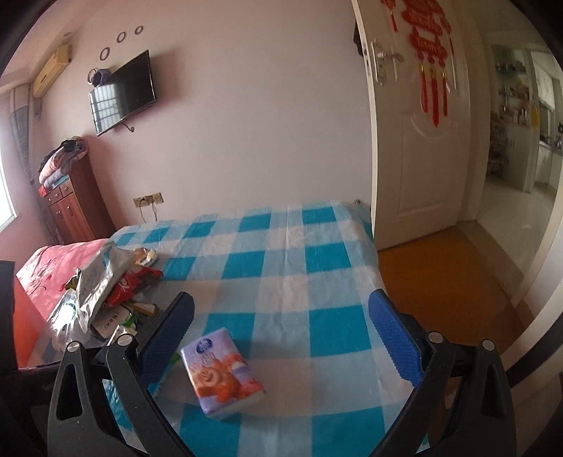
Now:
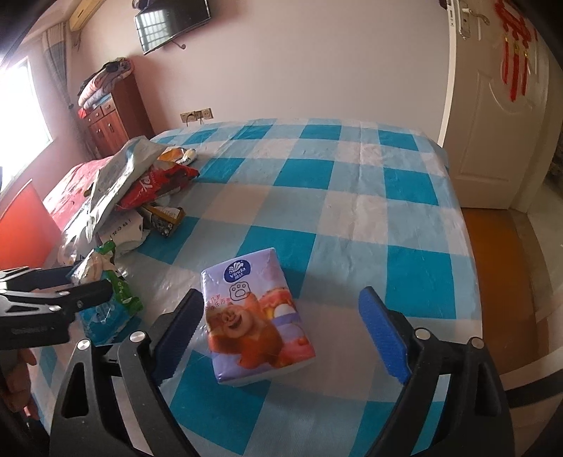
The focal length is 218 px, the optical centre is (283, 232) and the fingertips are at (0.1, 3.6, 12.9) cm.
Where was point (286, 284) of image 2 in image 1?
[237, 349]
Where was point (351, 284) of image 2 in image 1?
[284, 343]
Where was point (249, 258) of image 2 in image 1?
[210, 337]
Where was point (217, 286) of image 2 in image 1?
[193, 357]
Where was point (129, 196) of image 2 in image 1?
[112, 296]
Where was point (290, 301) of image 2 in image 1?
[241, 359]
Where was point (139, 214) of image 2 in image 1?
[124, 308]
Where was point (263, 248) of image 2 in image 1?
[218, 328]
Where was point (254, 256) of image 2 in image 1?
[213, 335]
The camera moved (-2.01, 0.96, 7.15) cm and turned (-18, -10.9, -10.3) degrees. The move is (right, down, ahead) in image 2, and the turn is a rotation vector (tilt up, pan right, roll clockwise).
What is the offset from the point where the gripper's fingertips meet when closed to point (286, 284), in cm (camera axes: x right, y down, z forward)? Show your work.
In image 1: (237, 349)
Lens distortion: too large to triangulate
Depth by eye ≈ 12.1 cm
Right of the camera = (x − centre x) × depth / focal length = (286 − 283) × 12.1 / 218 = 0.2 cm
Down from the camera = (y − centre y) × depth / focal length = (284 − 232) × 12.1 / 218 = 2.9 cm
From the fingertips = (right, down, depth) − fingertips = (0.2, 2.9, 12.1) − (0.1, 3.6, 12.9) = (0.1, -0.7, -0.8) cm
Would the fingertips close on that exact spot? yes
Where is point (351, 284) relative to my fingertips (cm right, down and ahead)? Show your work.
In image 1: (284, 343)
Lens distortion: too large to triangulate
Depth by eye ≈ 13.8 cm
Right of the camera ≈ 4.5 cm
Down from the camera ≈ 3.5 cm
From the fingertips = (right, down, depth) − fingertips = (4.5, 3.5, 13.8) − (0.1, 3.6, 12.9) = (4.4, -0.1, 0.9) cm
Would the fingertips close on that exact spot? maybe
